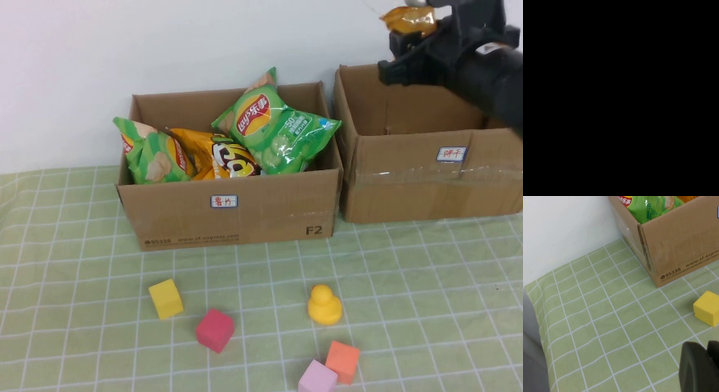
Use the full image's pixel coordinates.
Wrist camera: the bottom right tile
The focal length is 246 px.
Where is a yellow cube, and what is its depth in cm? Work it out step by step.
Position in the image: (710, 308)
Endpoints: (702, 321), (717, 295)
Size in pixels = √((717 − 702)² + (321 − 295)²) = 30 px
Real size ≈ 4.9 cm
Distance = focal length × real size ÷ size in pixels = 246 × 4.9 ÷ 30 = 40.2 cm
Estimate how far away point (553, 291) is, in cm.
58.7
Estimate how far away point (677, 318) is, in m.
0.432
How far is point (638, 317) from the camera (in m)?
0.460
